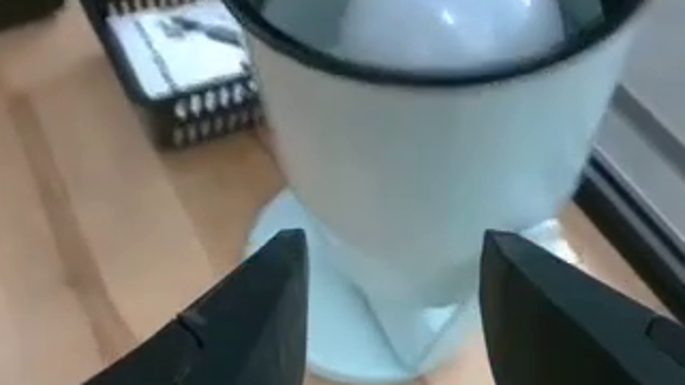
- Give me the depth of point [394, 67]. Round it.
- Its depth is about 14 cm.
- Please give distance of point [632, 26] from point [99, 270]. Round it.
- About 23 cm.
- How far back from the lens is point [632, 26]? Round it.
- 15 cm.
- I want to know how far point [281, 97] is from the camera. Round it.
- Looks like 17 cm.
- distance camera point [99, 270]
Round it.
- Point [99, 270] sits about 30 cm away.
